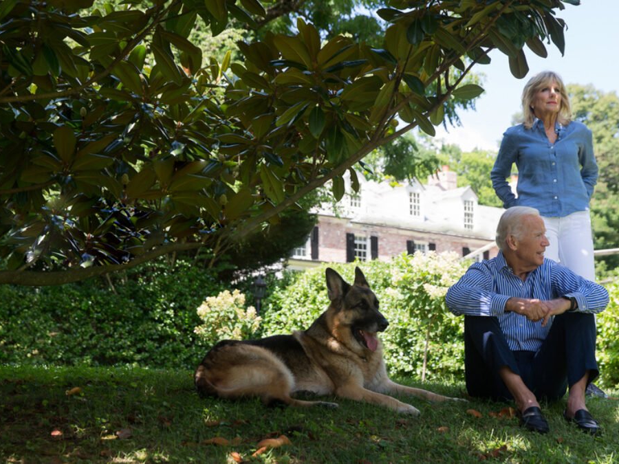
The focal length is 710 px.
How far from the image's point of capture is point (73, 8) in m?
3.17

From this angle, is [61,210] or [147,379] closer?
[61,210]

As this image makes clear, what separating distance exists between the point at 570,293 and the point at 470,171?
59039 mm

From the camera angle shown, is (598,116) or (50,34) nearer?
(50,34)

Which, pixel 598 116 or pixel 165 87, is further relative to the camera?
pixel 598 116

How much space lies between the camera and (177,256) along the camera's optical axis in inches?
630

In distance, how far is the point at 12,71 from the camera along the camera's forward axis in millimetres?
3217

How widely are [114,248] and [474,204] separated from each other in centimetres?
4337

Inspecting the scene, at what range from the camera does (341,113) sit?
3416mm

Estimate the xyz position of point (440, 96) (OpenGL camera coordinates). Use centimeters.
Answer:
(71, 73, -389)

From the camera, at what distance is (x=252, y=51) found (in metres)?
3.67

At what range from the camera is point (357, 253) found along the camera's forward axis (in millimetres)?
40039

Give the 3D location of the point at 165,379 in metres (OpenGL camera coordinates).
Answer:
(-1.23, -1.26, -6.08)

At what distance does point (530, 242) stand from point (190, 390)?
104 inches

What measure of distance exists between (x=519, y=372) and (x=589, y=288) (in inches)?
26.9

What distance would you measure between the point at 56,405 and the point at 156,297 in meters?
10.5

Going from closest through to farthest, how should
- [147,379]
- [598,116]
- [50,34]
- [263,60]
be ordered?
[50,34] < [263,60] < [147,379] < [598,116]

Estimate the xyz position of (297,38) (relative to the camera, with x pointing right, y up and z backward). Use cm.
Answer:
(-6, 89, -328)

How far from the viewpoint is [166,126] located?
14.0 feet

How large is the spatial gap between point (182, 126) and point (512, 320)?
8.10ft

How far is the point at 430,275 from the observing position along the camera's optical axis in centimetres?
1045

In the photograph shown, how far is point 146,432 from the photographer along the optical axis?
154 inches

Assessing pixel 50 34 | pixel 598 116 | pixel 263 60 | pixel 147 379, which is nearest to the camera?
pixel 50 34
